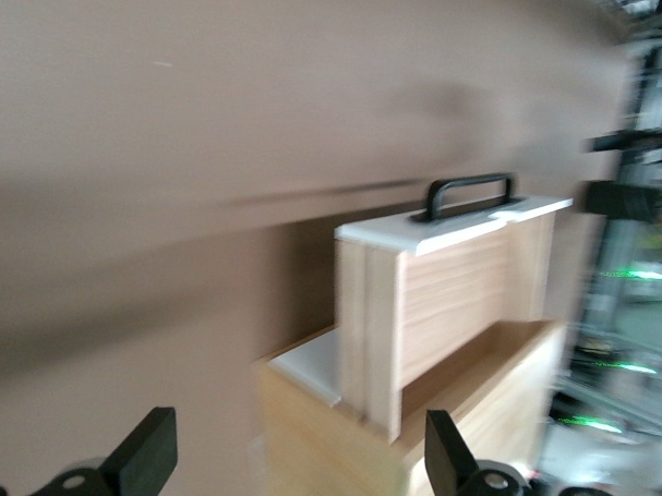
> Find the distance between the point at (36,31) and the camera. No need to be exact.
26 cm
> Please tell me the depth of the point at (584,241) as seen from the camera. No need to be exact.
134 cm
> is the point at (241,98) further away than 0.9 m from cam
No
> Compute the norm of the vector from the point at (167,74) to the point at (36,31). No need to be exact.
8 cm
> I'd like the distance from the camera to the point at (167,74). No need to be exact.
32 cm
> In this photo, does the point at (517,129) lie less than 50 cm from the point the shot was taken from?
No
